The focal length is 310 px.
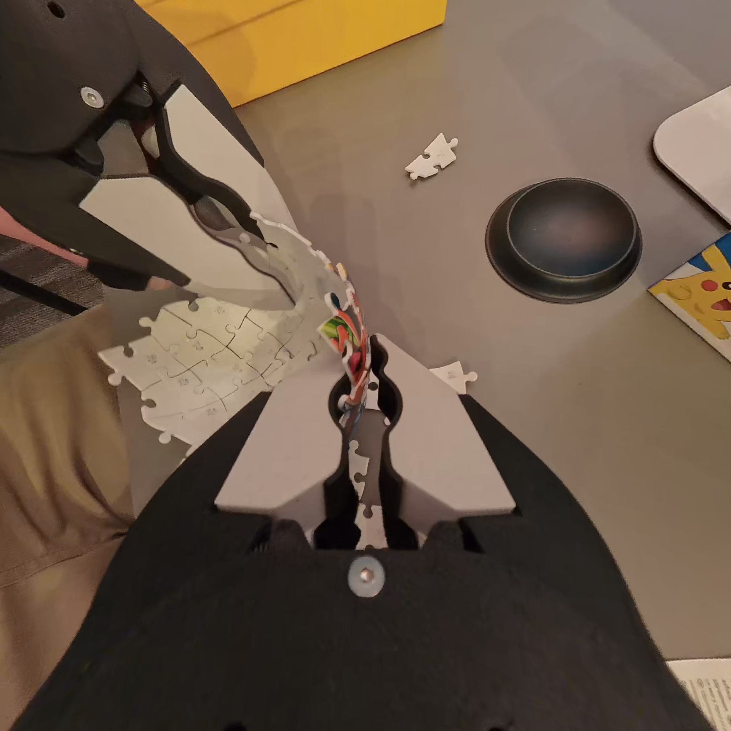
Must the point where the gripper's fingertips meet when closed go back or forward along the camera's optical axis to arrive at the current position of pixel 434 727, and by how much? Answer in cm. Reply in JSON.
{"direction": "back", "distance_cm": 11.6}

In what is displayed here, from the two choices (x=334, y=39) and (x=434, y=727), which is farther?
(x=334, y=39)

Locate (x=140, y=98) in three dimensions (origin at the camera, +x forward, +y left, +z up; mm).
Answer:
(117, 86, 102)

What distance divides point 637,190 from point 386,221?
0.165 m

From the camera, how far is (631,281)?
18.6 cm

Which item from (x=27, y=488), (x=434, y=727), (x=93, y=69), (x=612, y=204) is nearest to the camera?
(x=434, y=727)

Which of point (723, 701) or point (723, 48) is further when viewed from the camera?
point (723, 48)

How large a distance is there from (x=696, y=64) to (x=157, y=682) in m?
0.411

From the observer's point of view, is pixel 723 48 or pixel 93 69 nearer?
pixel 93 69

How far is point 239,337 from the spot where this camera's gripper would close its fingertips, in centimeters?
8.0

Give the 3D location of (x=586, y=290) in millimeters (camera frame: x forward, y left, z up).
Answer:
(182, -131, 44)

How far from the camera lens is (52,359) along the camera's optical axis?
237 millimetres

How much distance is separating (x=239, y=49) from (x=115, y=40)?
19.2 cm

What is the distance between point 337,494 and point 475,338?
0.149 m

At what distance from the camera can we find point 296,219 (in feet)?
0.777

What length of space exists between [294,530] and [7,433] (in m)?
0.293

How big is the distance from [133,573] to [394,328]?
6.71 inches

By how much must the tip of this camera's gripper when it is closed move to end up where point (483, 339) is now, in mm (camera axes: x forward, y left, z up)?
(38, -73, 1)

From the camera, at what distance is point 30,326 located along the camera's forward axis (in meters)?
1.136

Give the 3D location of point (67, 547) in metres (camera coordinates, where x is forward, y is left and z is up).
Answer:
(0.200, 0.194, -0.118)

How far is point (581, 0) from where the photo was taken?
0.254 metres

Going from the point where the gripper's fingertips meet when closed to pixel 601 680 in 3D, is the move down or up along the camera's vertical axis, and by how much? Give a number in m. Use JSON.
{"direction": "down", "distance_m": 0.056}

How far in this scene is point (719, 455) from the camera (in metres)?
0.155

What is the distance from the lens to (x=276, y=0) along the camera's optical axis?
0.223m

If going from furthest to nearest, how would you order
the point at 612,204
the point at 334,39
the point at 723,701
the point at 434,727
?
the point at 334,39 > the point at 612,204 > the point at 723,701 > the point at 434,727

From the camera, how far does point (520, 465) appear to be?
73 millimetres

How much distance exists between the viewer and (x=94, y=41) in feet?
0.343
